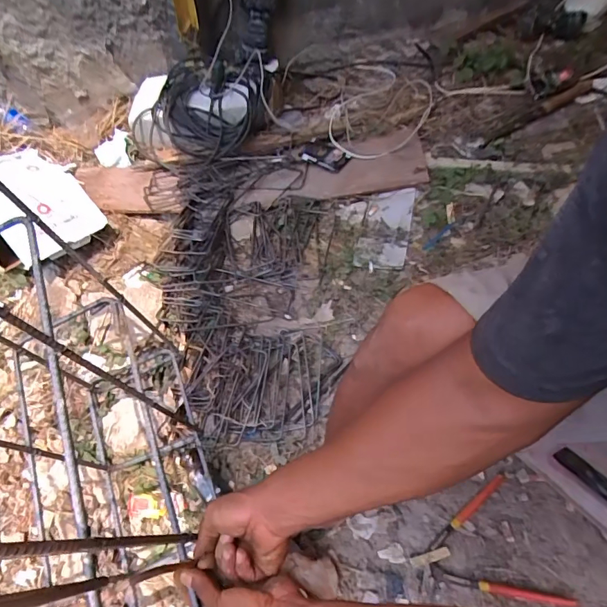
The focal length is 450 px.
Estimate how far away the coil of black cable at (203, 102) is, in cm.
120.1
